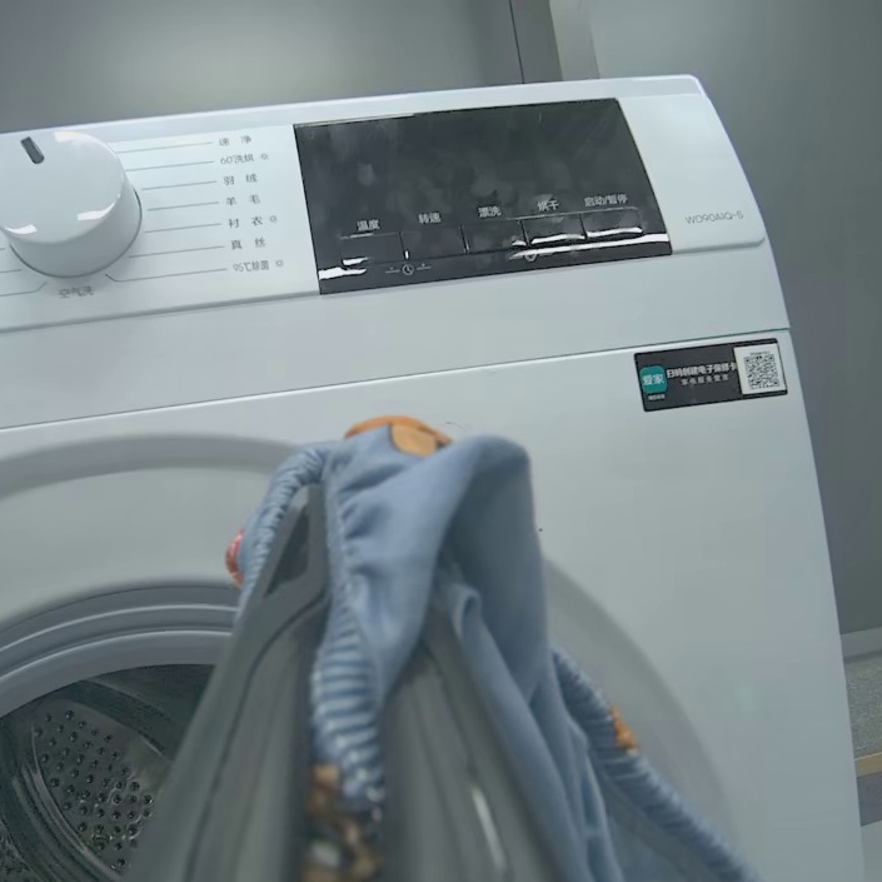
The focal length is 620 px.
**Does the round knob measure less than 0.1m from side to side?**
yes

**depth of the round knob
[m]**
0.238m

